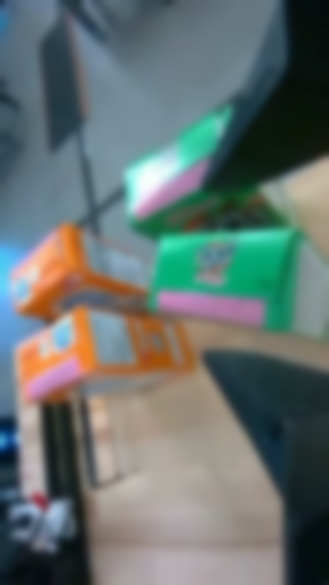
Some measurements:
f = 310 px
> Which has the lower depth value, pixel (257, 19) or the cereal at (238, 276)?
Looks like the cereal at (238, 276).
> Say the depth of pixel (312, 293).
It's about 0.14 meters away.
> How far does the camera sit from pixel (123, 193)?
It's roughly 1.87 meters from the lens.
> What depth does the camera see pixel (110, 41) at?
Its depth is about 2.21 meters.
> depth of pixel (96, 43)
That's 2.32 meters.
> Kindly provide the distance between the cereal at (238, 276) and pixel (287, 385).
About 0.07 meters, straight-line.
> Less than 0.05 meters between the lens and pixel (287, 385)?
no
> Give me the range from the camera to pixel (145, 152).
Approximately 1.82 meters.
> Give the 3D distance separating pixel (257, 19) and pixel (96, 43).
approx 1.38 meters
